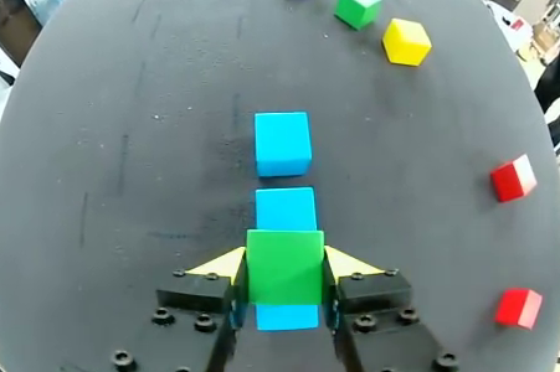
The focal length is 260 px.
Q1. Looking at this photo, which side of the yellow cube at (405, 40) holds the blue cube at (284, 155), left or right?
A1. Left.

Q2. Which direction, left or right, would you tug the yellow cube at (405, 40) to get it farther from the middle of the image?
A2. Right.

Q3. Turn the image a quarter turn counterclockwise. Which of the blue cube at (284, 155) or the yellow cube at (405, 40) would then be further left?
A3. The yellow cube.

